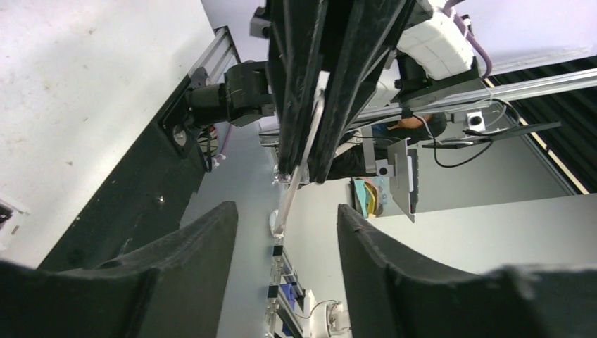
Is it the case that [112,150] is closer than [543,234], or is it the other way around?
[112,150]

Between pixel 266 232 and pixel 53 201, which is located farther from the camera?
pixel 266 232

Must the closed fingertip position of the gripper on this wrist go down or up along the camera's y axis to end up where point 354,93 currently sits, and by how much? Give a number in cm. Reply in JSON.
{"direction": "up", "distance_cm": 4.6}

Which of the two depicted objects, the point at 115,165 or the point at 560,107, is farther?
the point at 560,107

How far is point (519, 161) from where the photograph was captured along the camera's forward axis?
9.884 ft

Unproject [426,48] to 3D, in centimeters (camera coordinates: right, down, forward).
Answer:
(14.8, -14.1, 34.6)

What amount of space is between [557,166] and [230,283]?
3512 millimetres

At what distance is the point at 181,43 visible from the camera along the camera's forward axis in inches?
20.06

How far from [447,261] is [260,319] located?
2129mm

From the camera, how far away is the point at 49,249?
10.00 inches

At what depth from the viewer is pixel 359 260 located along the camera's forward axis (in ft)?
0.318

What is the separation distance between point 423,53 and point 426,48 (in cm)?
1.3

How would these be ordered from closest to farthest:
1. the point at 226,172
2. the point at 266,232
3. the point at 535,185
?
1. the point at 226,172
2. the point at 266,232
3. the point at 535,185

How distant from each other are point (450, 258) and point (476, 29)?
2.057 metres

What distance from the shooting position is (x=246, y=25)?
2.340 feet

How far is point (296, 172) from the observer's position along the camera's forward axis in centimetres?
11.5

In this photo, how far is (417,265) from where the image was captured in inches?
2.93

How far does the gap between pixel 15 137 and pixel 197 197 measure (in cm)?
26.9

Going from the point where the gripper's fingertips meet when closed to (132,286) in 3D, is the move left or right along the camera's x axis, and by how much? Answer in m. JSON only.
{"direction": "left", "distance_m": 0.026}

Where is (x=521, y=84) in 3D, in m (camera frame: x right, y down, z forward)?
(0.551, -0.217, 0.738)

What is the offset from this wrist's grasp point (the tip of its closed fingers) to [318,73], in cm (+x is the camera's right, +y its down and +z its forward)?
(1.3, -5.4, -3.5)

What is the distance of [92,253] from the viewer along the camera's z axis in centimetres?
29.2

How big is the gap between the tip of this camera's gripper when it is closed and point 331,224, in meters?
2.667

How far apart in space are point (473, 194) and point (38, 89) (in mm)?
3144

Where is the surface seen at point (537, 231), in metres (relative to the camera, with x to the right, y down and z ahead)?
(1.938, 0.471, 2.424)

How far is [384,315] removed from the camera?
69mm

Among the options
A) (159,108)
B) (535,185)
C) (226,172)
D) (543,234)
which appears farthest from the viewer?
(535,185)
